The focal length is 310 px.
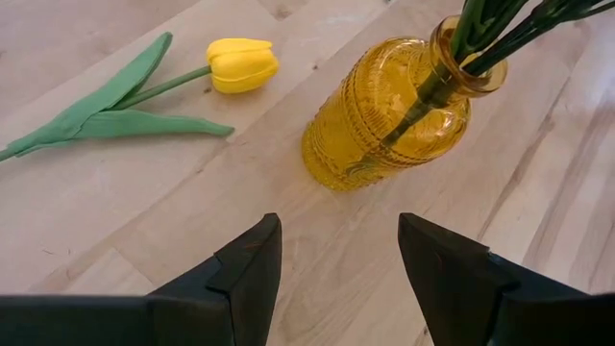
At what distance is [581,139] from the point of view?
32.3 centimetres

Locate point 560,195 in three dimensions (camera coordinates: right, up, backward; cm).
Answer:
(23.9, -1.8, -29.3)

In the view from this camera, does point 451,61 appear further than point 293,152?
No

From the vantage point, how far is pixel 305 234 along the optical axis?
8.25 inches

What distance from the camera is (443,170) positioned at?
0.846 feet

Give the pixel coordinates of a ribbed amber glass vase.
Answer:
[388, 111]

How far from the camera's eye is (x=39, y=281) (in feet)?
0.527

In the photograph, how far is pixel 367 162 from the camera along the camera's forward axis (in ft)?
0.542

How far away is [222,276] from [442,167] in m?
0.234

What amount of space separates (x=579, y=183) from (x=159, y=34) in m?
0.397

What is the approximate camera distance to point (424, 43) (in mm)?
144

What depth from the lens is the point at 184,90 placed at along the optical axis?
20.7 centimetres

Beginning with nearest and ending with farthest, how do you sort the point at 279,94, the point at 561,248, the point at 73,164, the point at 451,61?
the point at 451,61 < the point at 73,164 < the point at 279,94 < the point at 561,248

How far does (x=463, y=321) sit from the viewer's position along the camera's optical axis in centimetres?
6.8

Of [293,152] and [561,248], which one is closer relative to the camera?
[293,152]

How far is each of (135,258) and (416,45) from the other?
18.6cm

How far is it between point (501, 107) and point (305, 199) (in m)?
0.220

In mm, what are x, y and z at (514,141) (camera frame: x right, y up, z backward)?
(193, 33, -292)
